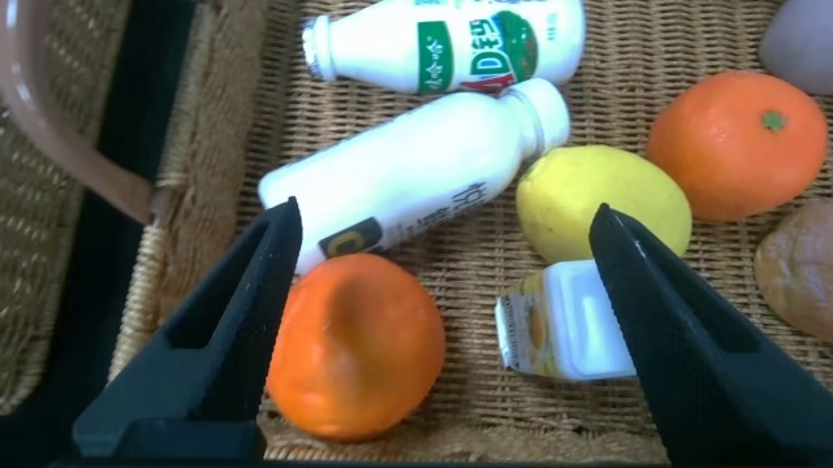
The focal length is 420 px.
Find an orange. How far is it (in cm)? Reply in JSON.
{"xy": [738, 131], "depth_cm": 19.5}
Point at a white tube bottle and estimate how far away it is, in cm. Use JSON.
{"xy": [430, 164], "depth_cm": 19.2}
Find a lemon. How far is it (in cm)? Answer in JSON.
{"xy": [582, 177], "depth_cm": 18.3}
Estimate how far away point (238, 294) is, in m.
0.087
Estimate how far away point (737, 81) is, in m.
0.202
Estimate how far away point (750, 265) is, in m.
0.236
